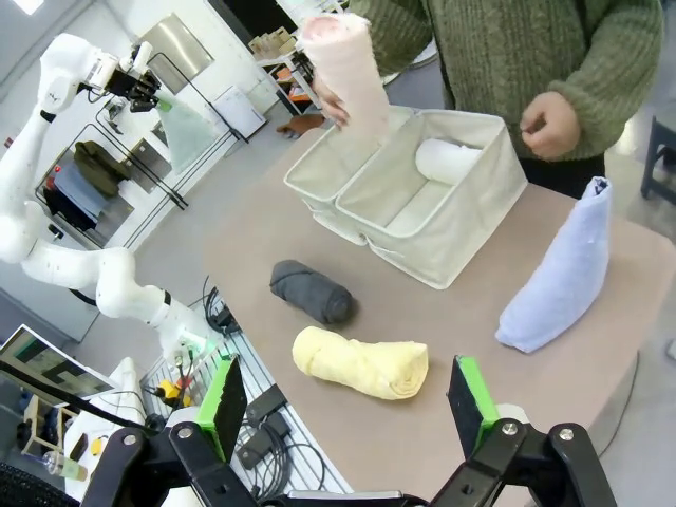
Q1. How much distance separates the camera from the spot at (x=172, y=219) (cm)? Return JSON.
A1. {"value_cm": 409}

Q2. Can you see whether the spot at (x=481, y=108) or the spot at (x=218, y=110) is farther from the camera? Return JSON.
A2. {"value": "spot at (x=218, y=110)"}

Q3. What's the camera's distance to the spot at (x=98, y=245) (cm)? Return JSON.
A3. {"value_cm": 386}

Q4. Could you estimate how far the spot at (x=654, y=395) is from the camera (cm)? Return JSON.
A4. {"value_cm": 93}

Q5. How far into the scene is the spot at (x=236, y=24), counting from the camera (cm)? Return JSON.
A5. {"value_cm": 363}

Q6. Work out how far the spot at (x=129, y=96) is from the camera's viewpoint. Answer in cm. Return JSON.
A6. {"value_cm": 72}

